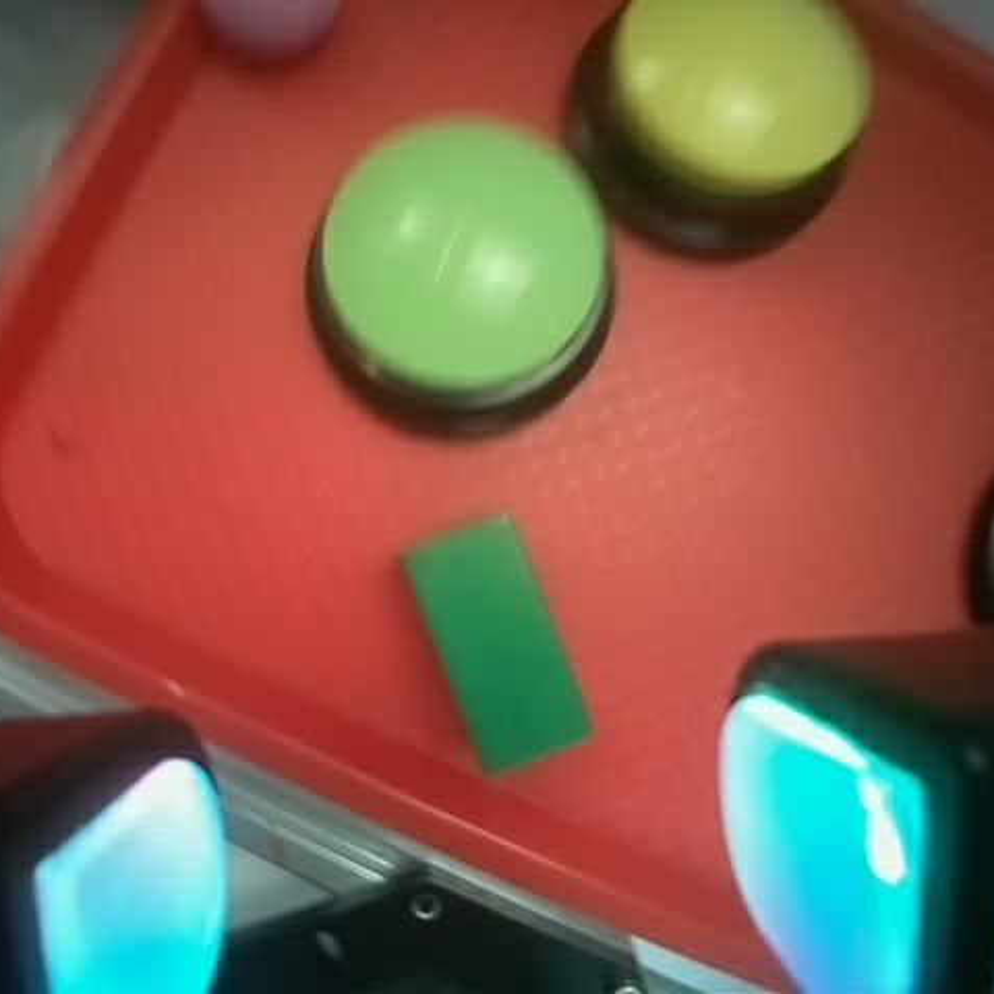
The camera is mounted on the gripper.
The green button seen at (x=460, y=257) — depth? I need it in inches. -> Looks like 6.5 inches.
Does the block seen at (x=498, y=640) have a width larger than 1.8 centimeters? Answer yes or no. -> yes
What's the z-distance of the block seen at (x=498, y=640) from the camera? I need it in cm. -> The depth is 16.4 centimeters.
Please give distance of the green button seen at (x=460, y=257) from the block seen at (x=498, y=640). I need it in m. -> roughly 0.093 meters
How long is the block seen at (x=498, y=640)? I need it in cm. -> Looks like 5.8 centimeters.
